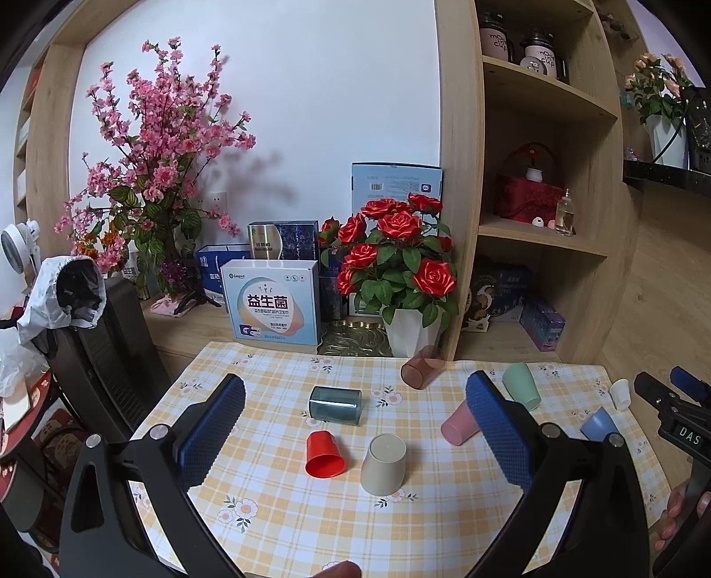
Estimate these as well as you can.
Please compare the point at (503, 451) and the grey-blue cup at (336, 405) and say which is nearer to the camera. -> the point at (503, 451)
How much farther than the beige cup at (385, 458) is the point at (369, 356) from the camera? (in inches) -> about 16.4 in
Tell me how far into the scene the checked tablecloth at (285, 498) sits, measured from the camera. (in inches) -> about 13.3 in
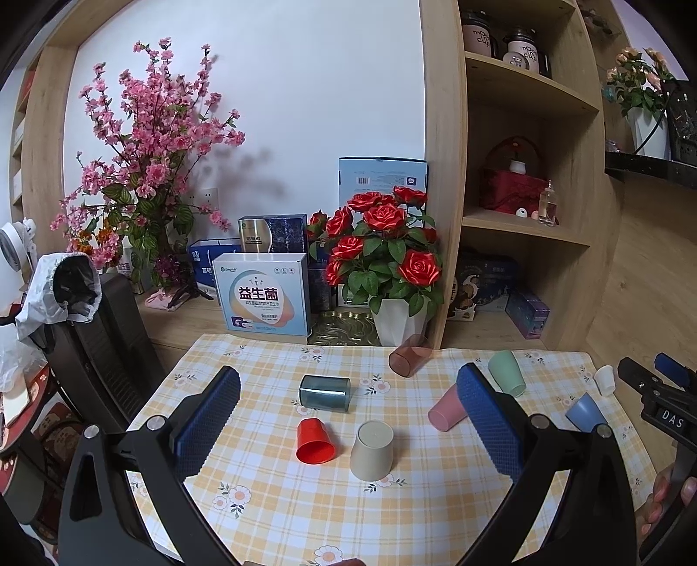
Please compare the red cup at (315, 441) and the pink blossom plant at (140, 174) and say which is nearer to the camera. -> the red cup
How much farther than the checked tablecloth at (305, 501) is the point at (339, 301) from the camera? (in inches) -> about 24.3 in
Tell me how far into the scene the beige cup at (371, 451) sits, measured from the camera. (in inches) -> about 12.8 in
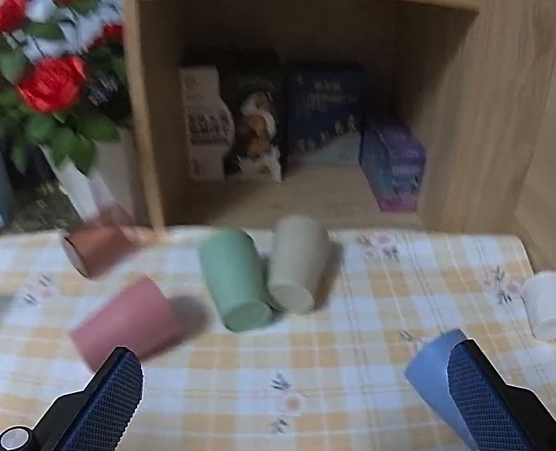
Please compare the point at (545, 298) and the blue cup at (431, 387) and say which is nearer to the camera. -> the blue cup at (431, 387)
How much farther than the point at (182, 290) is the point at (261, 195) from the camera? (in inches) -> about 9.4 in
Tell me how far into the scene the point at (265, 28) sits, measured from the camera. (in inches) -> about 29.5 in
